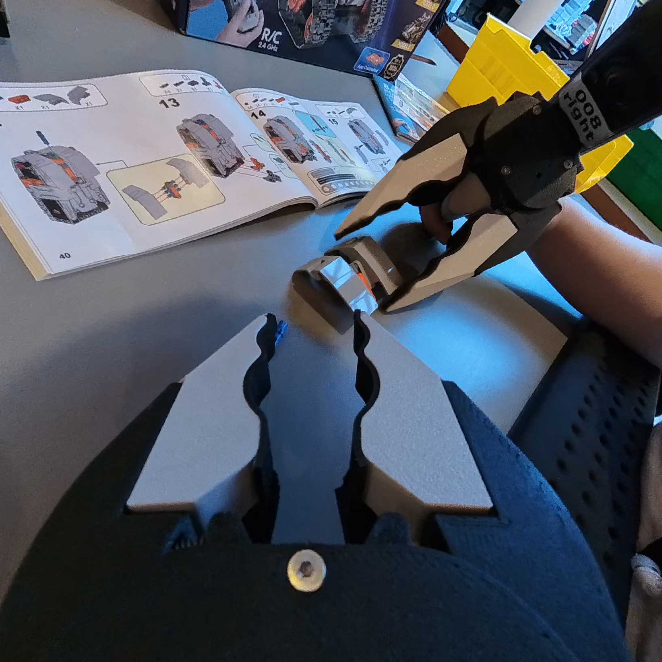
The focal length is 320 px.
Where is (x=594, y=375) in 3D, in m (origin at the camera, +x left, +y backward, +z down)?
(-0.231, -0.297, 0.041)

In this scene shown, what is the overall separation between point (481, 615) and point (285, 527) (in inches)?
4.32

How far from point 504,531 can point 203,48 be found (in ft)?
1.293

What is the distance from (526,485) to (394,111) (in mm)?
466

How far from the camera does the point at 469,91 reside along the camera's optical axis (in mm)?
582

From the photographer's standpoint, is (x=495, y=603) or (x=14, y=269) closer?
(x=495, y=603)

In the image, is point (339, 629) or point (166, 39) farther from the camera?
point (166, 39)

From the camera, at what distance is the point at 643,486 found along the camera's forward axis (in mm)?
247

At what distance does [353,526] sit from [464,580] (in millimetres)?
115

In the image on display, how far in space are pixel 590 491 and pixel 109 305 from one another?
30.2 cm

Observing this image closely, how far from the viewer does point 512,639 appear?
0.139ft

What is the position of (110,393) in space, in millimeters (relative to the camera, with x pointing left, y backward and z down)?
(91, -129, 27)

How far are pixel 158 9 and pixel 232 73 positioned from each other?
0.080 meters

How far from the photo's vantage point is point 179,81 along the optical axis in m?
0.224

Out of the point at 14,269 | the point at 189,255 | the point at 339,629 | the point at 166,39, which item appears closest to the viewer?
the point at 339,629

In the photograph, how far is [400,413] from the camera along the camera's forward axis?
0.272 ft

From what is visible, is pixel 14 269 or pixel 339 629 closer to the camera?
pixel 339 629

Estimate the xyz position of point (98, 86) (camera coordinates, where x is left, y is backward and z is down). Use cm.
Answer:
(14.3, -19.9, -14.8)

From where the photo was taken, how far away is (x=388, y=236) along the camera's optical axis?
0.947 ft

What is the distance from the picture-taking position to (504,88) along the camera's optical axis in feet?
1.792

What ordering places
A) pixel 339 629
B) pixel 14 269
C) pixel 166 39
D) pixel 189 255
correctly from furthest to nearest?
pixel 166 39 → pixel 189 255 → pixel 14 269 → pixel 339 629

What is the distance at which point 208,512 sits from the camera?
0.202 feet

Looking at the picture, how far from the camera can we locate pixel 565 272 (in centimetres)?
34.3
